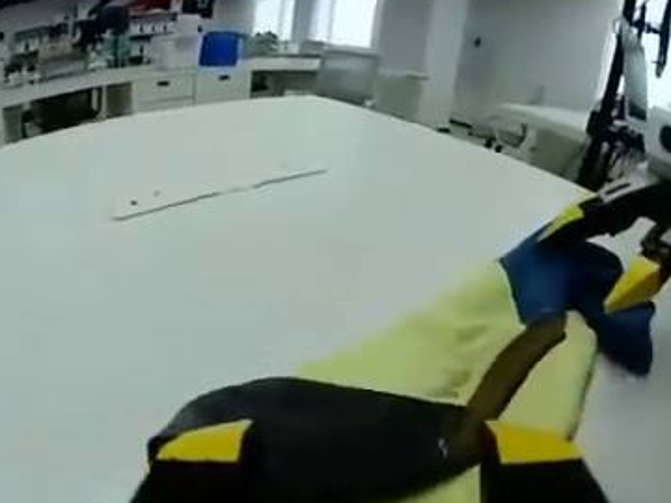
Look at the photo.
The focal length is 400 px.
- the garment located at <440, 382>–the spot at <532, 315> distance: 9.7 cm
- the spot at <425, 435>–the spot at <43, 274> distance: 33.9 cm
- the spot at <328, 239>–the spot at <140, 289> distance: 18.3 cm
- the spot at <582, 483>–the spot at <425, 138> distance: 82.7 cm
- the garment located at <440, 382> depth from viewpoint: 21.4 cm
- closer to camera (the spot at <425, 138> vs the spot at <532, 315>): the spot at <532, 315>
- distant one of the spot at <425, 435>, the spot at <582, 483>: the spot at <425, 435>
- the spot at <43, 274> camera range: 28.8 cm
